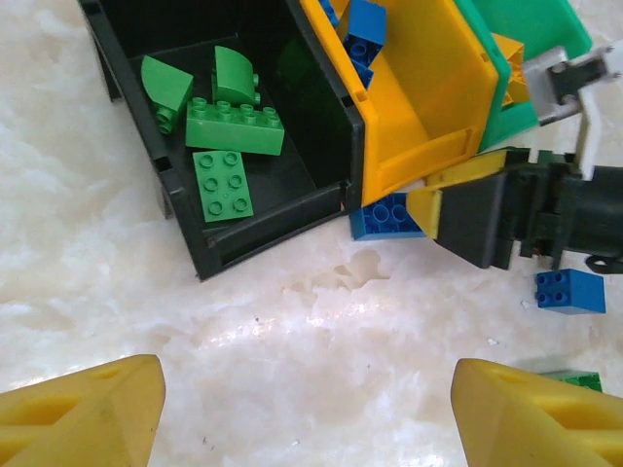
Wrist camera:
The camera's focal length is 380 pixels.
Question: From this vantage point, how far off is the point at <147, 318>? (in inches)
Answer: 9.4 in.

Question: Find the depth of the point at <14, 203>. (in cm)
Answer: 23.1 cm.

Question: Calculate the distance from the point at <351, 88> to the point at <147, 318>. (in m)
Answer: 0.190 m.

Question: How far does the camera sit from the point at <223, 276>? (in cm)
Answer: 26.0 cm.

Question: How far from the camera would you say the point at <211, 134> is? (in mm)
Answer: 249 mm.

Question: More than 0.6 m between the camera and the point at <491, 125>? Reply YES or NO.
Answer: NO.

